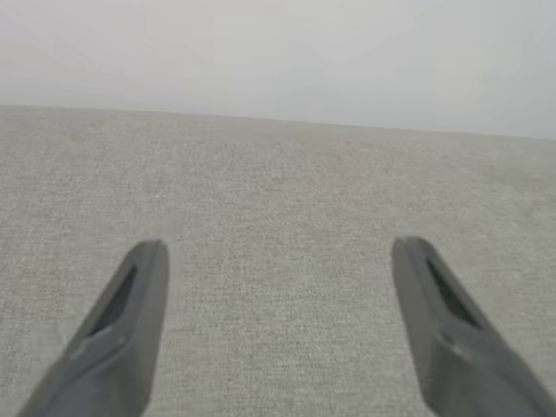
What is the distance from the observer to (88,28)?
556mm

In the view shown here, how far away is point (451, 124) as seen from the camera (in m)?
0.68

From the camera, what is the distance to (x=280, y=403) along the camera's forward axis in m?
0.23

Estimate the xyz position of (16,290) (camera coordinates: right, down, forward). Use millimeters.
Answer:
(-124, 38, 270)

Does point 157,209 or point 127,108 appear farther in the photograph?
point 127,108

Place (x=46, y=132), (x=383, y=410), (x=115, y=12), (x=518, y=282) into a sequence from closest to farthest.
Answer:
(x=383, y=410) → (x=518, y=282) → (x=46, y=132) → (x=115, y=12)

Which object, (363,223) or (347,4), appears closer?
(363,223)

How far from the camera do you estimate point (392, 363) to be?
255mm

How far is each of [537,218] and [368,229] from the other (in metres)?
0.12

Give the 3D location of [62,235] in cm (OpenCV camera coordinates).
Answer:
(-11.6, 1.4, 30.6)

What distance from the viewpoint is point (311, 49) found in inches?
23.75

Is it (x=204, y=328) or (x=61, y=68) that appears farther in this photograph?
(x=61, y=68)

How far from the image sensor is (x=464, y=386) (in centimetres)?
7.6

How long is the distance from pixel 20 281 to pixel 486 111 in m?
0.58

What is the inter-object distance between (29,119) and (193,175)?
0.505ft

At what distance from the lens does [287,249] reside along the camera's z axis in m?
0.31

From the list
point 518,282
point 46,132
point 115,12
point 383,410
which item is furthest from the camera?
point 115,12

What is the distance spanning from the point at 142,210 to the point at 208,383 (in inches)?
4.91

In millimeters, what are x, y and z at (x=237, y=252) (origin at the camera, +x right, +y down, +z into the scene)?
(-22, 23, 304)

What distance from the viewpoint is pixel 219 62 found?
0.60m

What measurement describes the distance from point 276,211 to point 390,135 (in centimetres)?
16.2

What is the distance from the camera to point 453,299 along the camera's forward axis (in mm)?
90

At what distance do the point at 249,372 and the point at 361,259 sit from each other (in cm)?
9.6
